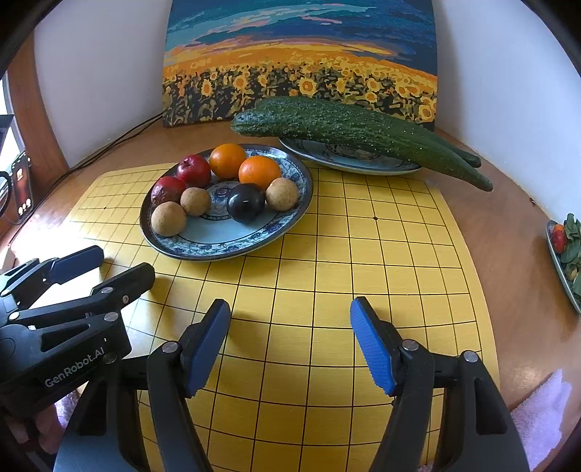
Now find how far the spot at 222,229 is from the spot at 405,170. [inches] about 6.6 in
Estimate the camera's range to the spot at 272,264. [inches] about 5.7 in
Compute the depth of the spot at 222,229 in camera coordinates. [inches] about 6.3 in
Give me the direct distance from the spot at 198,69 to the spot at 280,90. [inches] about 6.4 in
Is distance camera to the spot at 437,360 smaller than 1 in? nope
